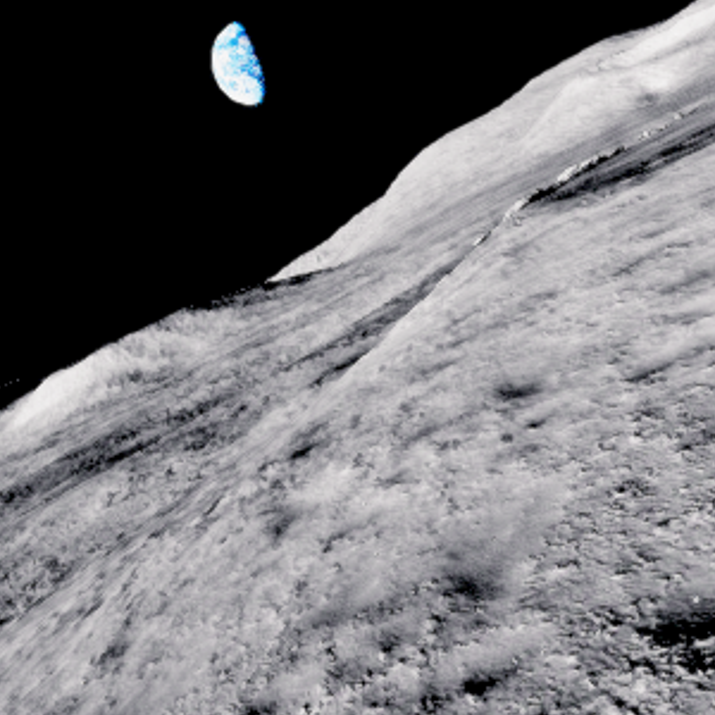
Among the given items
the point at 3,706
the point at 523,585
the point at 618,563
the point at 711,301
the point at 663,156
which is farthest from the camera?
the point at 663,156

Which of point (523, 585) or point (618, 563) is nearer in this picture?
point (618, 563)

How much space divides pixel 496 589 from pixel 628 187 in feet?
41.8

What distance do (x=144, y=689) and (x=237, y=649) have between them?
1.43 m

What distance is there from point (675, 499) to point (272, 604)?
15.8 ft

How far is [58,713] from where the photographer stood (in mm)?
9614

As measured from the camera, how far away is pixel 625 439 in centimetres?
629

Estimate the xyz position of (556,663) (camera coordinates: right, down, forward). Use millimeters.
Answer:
(1131, 1763, 4076)

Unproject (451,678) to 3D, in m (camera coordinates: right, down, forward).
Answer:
(0.59, 2.05, 4.64)

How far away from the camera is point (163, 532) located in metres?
22.0

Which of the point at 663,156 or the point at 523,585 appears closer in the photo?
the point at 523,585

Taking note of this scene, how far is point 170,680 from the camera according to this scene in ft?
26.5

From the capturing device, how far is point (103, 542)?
45.3 metres

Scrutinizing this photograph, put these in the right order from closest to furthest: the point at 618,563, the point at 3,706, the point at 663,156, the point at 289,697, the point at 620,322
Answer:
the point at 618,563
the point at 289,697
the point at 620,322
the point at 3,706
the point at 663,156

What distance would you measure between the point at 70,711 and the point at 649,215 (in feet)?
36.8

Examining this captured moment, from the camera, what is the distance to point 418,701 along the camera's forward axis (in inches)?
182

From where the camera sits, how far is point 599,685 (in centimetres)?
367

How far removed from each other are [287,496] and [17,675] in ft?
19.0

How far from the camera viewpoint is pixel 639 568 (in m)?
4.44

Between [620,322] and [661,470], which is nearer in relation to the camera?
[661,470]

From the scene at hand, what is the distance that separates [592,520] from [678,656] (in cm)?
194

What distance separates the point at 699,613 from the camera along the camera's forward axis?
368cm

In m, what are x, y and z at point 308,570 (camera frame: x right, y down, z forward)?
(-0.51, 2.40, 8.50)
